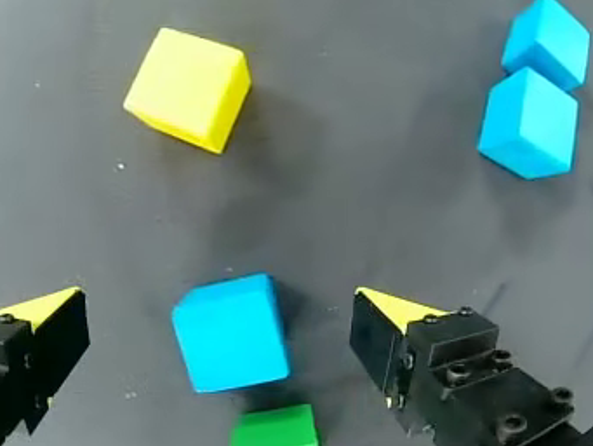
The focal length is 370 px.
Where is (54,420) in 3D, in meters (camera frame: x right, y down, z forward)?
(-0.110, 0.104, 0.133)

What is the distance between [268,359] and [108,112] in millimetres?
111

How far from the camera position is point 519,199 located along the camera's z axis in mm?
136

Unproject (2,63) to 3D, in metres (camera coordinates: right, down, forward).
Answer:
(-0.144, -0.075, 0.126)

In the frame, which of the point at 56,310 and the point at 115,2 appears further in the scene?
the point at 115,2

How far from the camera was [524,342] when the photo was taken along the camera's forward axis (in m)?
0.139

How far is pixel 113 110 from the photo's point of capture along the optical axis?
129 millimetres

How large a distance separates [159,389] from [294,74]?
0.451 ft

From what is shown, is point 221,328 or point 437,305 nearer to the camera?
point 221,328

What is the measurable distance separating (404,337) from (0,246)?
166 mm

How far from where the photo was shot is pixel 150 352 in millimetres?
133

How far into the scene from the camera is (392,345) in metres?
0.087

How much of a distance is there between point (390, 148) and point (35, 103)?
0.153 metres

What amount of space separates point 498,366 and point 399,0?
139mm

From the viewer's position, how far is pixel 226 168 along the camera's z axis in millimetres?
132

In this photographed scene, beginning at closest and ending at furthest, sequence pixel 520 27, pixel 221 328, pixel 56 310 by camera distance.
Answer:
pixel 56 310
pixel 221 328
pixel 520 27

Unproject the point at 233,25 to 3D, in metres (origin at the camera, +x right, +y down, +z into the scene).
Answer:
(-0.023, -0.078, 0.130)

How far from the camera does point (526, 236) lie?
137mm

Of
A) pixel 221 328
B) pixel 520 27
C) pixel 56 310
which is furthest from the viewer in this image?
pixel 520 27

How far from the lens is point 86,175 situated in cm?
13.0

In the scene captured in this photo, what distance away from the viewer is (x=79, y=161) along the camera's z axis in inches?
5.10

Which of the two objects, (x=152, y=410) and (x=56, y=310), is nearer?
(x=56, y=310)

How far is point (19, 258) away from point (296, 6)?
163 millimetres
